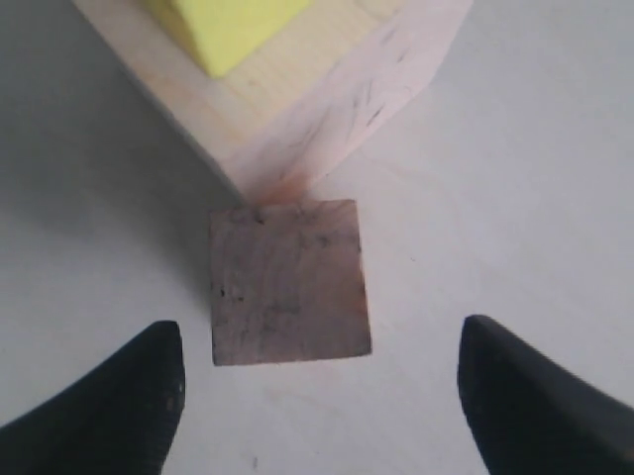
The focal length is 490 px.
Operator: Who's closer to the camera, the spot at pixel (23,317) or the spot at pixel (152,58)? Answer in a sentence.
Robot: The nearer one is the spot at pixel (152,58).
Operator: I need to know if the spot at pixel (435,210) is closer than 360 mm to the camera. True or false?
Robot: True
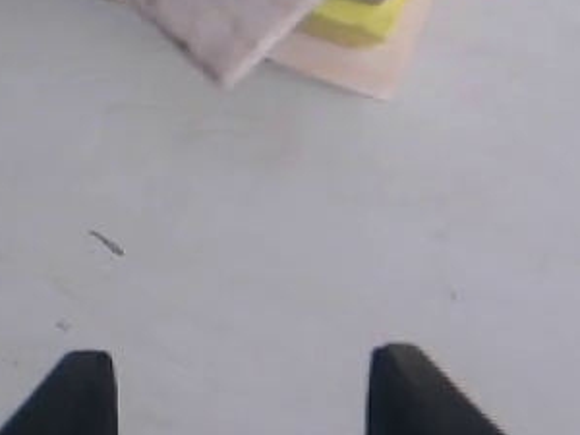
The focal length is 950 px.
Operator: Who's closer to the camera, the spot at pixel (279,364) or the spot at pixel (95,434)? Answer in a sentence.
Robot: The nearer one is the spot at pixel (95,434).
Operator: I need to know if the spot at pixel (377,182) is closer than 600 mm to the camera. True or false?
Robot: True
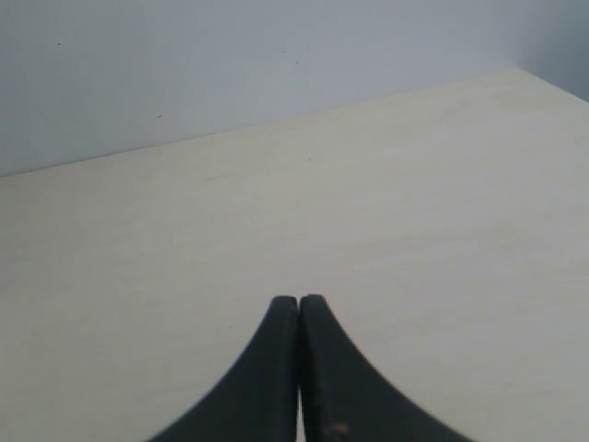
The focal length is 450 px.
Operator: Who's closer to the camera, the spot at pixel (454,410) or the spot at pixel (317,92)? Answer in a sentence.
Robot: The nearer one is the spot at pixel (454,410).
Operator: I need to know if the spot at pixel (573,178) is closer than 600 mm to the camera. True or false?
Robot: True
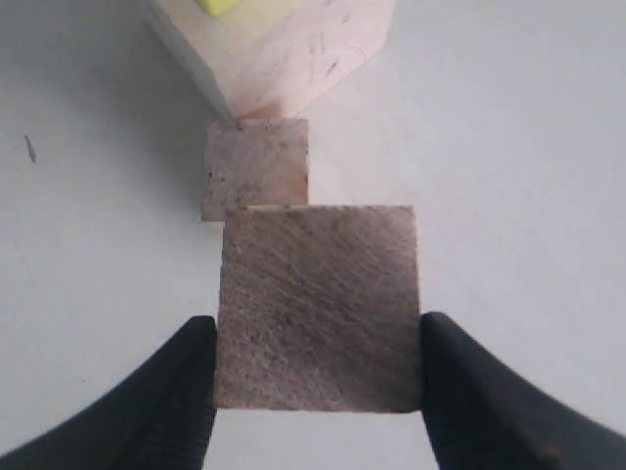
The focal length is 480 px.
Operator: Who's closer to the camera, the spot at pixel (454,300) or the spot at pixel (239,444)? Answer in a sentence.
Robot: The nearer one is the spot at pixel (239,444).
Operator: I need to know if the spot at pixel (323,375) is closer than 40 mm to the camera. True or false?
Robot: False
